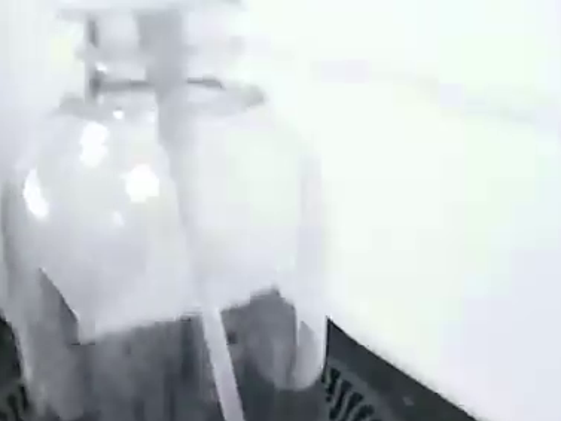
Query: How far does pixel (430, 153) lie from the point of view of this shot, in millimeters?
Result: 562 mm
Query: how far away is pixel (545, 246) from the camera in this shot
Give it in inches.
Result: 19.7 in
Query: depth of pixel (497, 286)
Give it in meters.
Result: 0.532 m
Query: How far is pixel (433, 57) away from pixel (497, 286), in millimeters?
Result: 183 mm
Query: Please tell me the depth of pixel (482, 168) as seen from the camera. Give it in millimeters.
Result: 529 mm
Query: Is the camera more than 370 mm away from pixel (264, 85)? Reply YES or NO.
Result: YES
